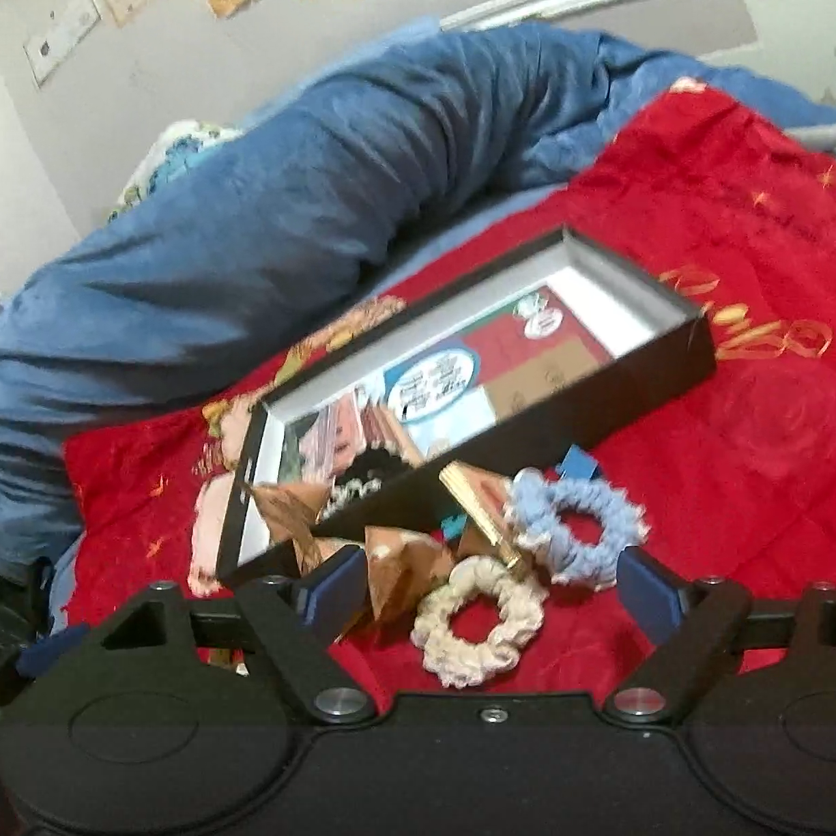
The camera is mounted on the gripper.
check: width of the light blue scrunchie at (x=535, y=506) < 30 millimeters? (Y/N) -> N.
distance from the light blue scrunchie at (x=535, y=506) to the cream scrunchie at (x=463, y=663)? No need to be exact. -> 74 millimeters.
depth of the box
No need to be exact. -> 348 millimeters.
